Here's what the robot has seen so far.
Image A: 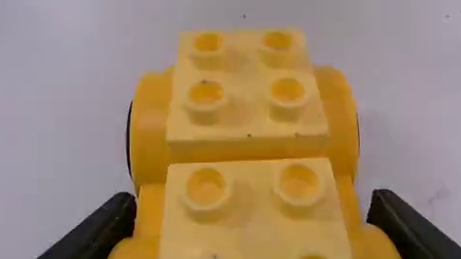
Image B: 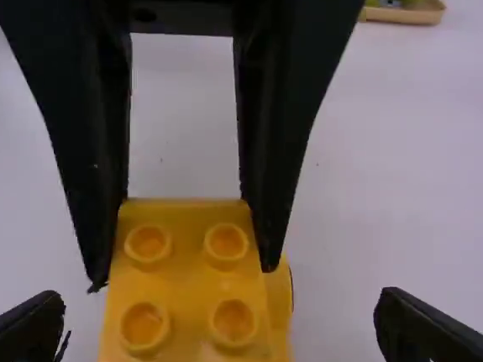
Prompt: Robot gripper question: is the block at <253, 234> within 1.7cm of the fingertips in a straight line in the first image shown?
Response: No

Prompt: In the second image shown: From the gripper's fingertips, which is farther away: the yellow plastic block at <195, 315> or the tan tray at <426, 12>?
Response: tan tray

